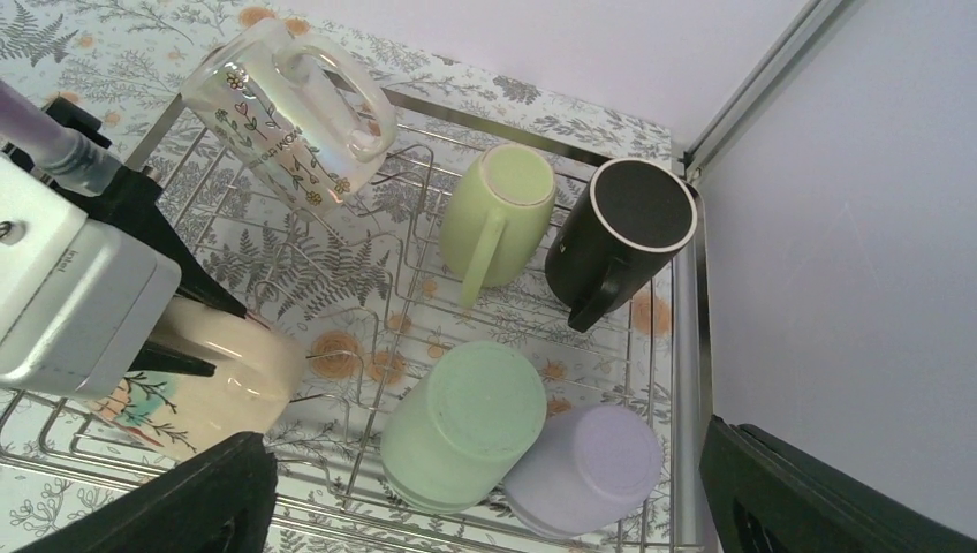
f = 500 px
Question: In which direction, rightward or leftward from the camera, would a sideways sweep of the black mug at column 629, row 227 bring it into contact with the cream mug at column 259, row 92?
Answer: leftward

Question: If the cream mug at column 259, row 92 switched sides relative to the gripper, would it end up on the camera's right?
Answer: yes

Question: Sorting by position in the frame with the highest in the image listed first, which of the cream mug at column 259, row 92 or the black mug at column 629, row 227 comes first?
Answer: the cream mug

